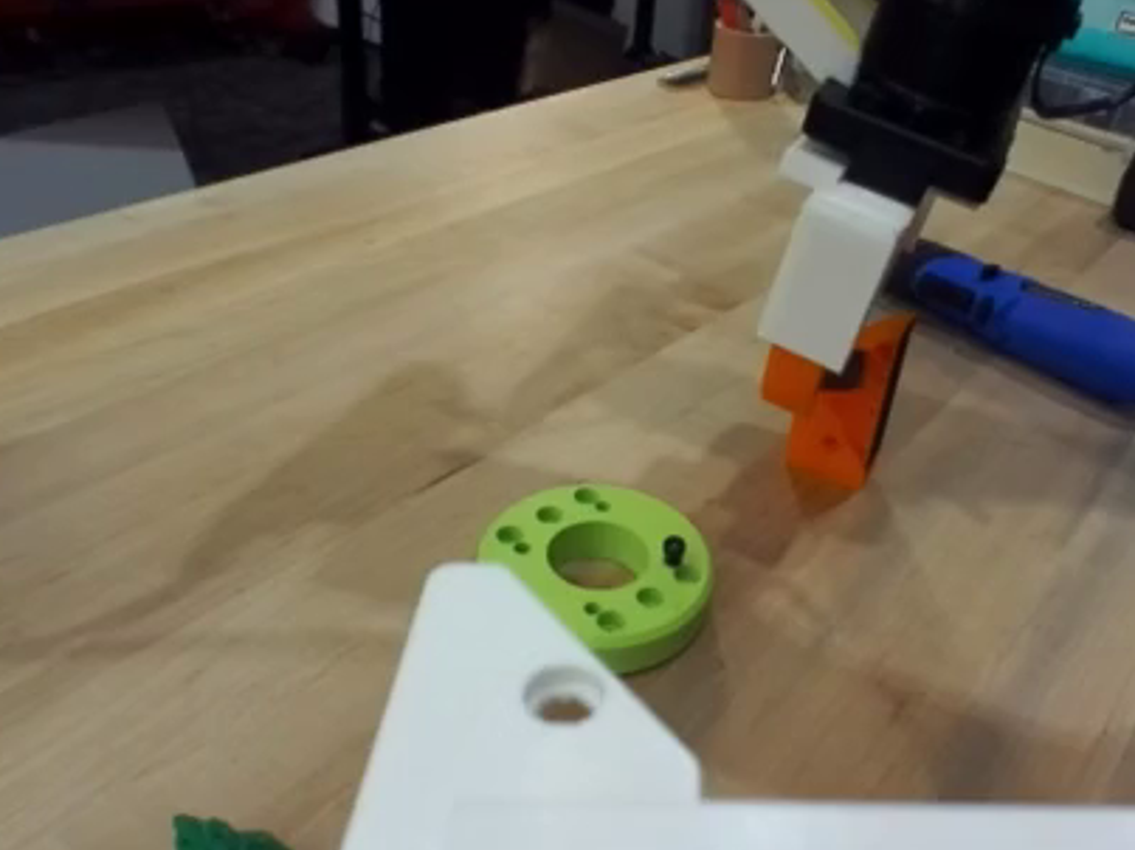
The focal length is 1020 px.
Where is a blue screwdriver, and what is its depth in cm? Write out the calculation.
Location: (1043, 325)
Endpoints: (1042, 369), (1074, 300)
Size in the image = √((1074 - 1042)² + (369 - 300)²) = 76 px
True size ≈ 4.1 cm
Distance from the camera = focal length × true size / size in the image = 1020 × 4.1 / 76 = 55.0 cm
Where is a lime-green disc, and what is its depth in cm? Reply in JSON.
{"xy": [592, 530], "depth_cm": 39.7}
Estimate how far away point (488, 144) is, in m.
0.754
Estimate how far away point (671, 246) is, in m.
0.655
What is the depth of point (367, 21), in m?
2.187
